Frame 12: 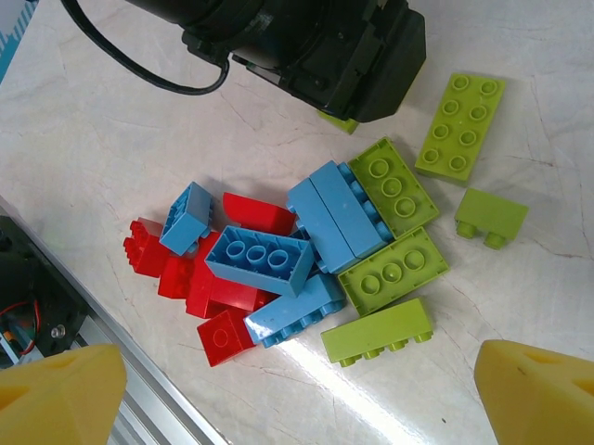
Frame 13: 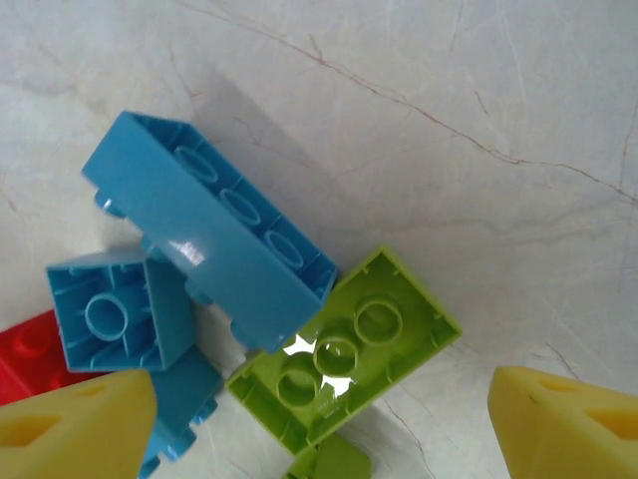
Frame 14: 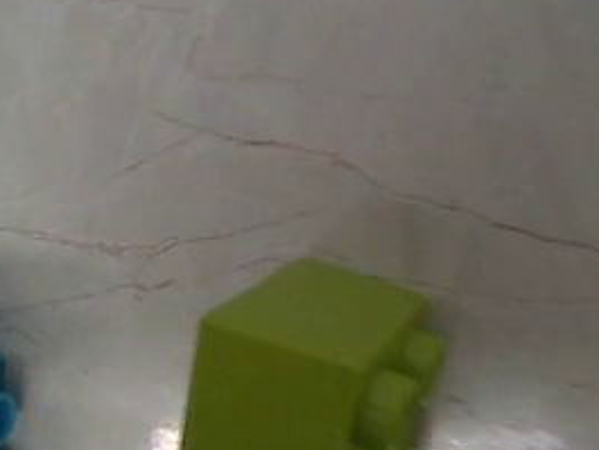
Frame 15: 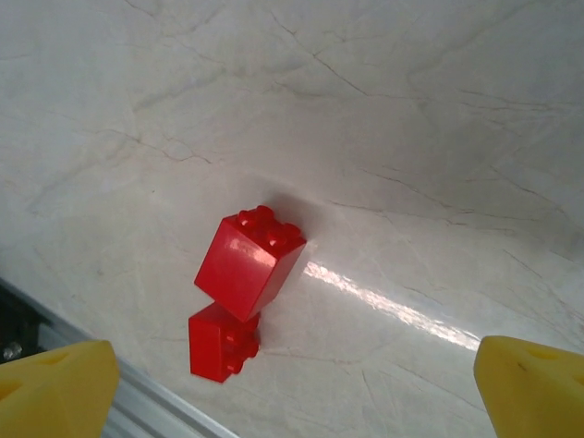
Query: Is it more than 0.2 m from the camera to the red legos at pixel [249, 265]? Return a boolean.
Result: false
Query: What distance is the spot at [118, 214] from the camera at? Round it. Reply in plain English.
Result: The distance between the lens and the spot at [118, 214] is 0.23 m.
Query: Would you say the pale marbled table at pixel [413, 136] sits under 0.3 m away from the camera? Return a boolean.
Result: true
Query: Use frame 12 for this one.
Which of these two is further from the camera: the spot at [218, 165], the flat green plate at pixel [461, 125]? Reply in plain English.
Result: From the camera's viewpoint, the farther of the spot at [218, 165] and the flat green plate at pixel [461, 125] is the spot at [218, 165].
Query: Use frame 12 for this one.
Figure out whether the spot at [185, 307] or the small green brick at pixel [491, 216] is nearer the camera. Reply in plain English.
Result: The nearer to the camera, of the small green brick at pixel [491, 216] and the spot at [185, 307], is the small green brick at pixel [491, 216].
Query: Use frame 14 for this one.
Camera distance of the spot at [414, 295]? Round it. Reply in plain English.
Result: The picture puts the spot at [414, 295] at a depth of 0.12 m.
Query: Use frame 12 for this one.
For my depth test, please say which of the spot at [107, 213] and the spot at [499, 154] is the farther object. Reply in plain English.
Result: Of the spot at [107, 213] and the spot at [499, 154], the camera is farther from the spot at [107, 213].
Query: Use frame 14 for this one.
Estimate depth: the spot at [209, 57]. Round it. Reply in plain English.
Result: Relative to the camera, the spot at [209, 57] sits at a depth of 0.13 m.
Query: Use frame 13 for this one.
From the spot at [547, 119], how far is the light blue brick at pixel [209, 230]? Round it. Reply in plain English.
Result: The vector from the spot at [547, 119] to the light blue brick at pixel [209, 230] has a length of 0.09 m.
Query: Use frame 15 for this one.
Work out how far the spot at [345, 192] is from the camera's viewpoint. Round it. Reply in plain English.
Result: The picture puts the spot at [345, 192] at a depth of 0.17 m.
